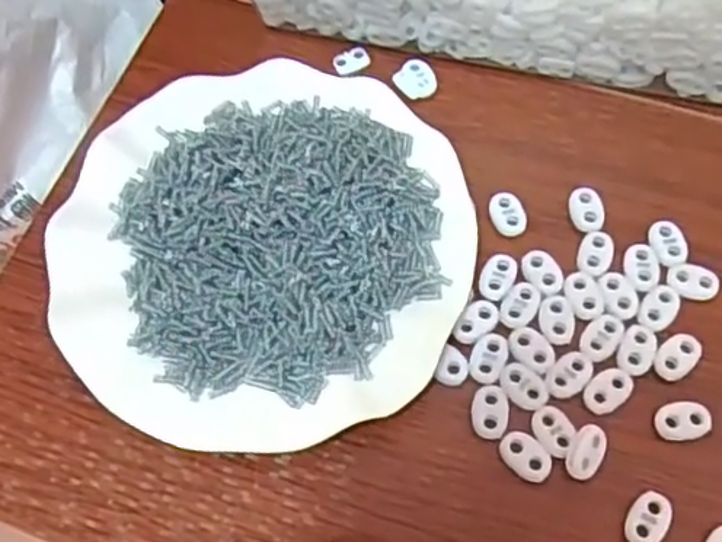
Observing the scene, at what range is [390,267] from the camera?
1.171ft

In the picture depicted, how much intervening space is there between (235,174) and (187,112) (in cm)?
4.9

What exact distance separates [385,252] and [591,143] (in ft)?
0.425

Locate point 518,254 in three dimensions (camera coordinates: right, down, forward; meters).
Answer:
(0.073, -0.008, 0.371)

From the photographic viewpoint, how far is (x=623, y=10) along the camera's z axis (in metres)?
0.358

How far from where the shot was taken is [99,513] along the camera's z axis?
346 millimetres

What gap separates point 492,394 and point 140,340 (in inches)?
6.02

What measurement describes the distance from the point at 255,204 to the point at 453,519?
16.0cm

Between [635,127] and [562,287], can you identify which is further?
[635,127]

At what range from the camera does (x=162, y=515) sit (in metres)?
0.343

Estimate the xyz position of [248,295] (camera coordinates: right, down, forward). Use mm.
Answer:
(-49, 11, 360)

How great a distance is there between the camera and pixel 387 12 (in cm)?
39.9

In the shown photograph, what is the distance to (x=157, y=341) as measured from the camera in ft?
1.161

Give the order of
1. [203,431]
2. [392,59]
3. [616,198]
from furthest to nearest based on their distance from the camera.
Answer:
[392,59] > [616,198] > [203,431]

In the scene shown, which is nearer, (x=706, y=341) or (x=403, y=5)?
(x=706, y=341)

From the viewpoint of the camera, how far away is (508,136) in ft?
1.344

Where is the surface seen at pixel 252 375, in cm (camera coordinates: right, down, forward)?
(-4.6, 4.4, 34.9)

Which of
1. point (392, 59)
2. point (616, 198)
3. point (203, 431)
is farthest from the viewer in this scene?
point (392, 59)

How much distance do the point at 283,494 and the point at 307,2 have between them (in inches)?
9.48

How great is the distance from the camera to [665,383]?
0.340 meters

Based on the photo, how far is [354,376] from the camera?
339mm

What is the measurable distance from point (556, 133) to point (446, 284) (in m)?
0.116

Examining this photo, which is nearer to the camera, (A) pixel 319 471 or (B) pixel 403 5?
(A) pixel 319 471
